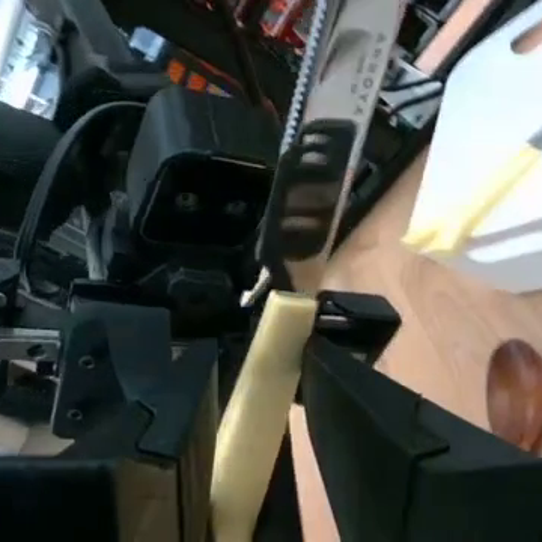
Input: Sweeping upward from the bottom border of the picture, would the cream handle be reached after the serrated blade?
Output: No
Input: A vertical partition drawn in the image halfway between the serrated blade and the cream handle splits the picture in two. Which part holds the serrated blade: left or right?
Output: Right
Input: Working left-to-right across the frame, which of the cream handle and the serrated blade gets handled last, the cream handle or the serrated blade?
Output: The serrated blade
